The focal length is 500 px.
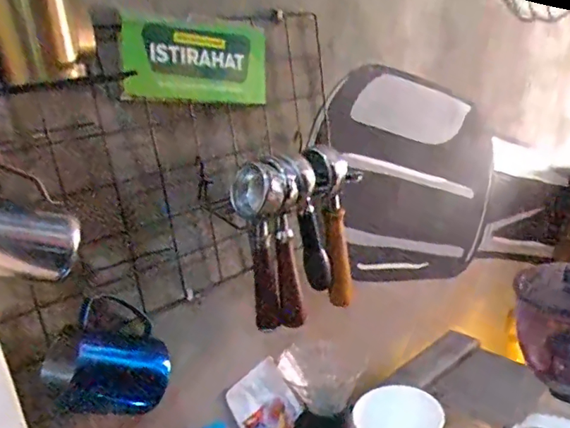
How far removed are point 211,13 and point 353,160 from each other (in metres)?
0.34

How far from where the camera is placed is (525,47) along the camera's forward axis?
3.698 ft

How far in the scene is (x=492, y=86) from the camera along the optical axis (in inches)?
42.64

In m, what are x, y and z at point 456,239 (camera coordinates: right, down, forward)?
(0.379, 0.057, 1.108)

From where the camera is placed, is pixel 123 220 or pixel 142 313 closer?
pixel 123 220

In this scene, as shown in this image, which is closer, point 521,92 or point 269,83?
point 269,83

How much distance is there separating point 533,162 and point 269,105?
84.1cm

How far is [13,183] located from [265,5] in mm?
382

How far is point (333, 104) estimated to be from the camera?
0.78m

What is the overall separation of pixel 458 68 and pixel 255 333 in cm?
65.8

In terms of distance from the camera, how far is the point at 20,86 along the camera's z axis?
469mm

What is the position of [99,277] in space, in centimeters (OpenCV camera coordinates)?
(-21.5, 7.3, 57.9)

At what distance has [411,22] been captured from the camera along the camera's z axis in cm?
89.2

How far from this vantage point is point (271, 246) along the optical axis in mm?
635

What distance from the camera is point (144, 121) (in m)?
0.59

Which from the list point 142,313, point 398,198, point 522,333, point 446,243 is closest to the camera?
point 522,333

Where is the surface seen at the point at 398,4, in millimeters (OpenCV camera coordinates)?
(193, -357, 854)

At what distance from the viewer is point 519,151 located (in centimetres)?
119.7

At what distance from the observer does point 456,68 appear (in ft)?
3.29

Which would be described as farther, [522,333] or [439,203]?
[439,203]

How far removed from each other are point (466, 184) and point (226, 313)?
24.85 inches

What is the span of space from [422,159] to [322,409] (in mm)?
558

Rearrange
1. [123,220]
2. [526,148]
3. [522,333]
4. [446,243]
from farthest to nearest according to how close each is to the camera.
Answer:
[526,148] → [446,243] → [123,220] → [522,333]
